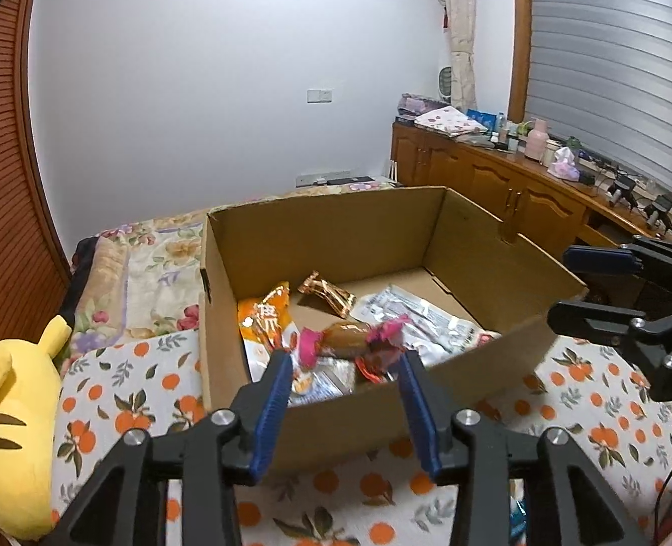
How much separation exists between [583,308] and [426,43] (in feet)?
8.128

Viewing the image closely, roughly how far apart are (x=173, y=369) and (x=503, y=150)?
1.829 meters

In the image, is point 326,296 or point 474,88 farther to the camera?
point 474,88

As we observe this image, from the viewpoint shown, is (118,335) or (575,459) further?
(118,335)

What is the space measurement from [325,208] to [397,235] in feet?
0.353

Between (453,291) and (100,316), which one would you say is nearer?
(453,291)

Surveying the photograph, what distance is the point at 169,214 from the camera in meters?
1.806

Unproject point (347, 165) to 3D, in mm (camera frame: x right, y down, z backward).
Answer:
(77, -787, -2163)

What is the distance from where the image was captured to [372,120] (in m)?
2.020

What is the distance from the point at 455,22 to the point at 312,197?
6.871ft

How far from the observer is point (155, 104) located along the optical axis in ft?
4.549

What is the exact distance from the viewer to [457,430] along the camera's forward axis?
70mm

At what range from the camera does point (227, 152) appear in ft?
5.785

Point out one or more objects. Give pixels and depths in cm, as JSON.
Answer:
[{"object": "orange foil pouch", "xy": [269, 320], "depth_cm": 31.8}, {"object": "open brown cardboard box", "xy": [475, 267], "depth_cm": 34.3}, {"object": "orange-print blanket", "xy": [349, 538], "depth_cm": 15.9}]

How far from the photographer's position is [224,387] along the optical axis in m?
0.164

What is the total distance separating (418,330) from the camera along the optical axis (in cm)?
31.3

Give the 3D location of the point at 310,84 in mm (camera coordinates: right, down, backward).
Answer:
(-173, -1211, -1715)

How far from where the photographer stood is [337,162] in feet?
6.945
